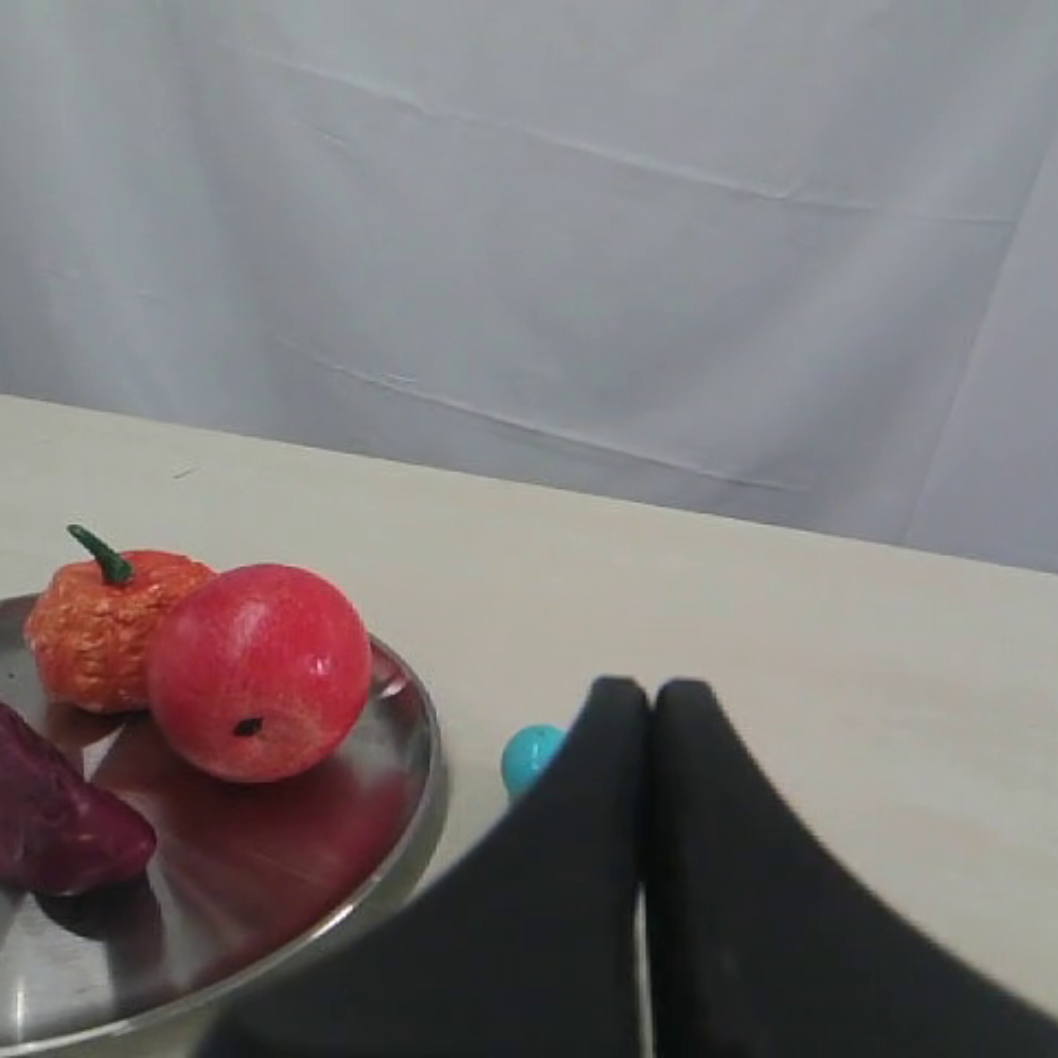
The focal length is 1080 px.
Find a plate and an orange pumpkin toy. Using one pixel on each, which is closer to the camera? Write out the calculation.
Plate: at (258, 869), depth: about 38.1 cm
Orange pumpkin toy: at (91, 622), depth: about 43.8 cm
Comparison: 38.1 < 43.8
Closer: plate
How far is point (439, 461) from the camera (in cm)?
113.4
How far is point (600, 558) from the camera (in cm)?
63.4
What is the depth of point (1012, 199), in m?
0.945
